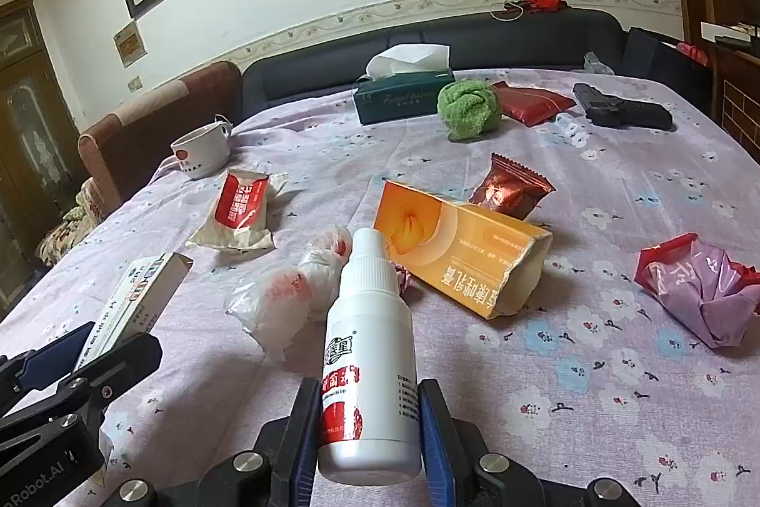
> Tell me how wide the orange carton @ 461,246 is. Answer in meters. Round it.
Best guess: 0.05 m.
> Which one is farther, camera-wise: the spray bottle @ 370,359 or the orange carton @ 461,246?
Probably the orange carton.
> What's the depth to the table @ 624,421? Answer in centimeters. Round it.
Roughly 13 cm.
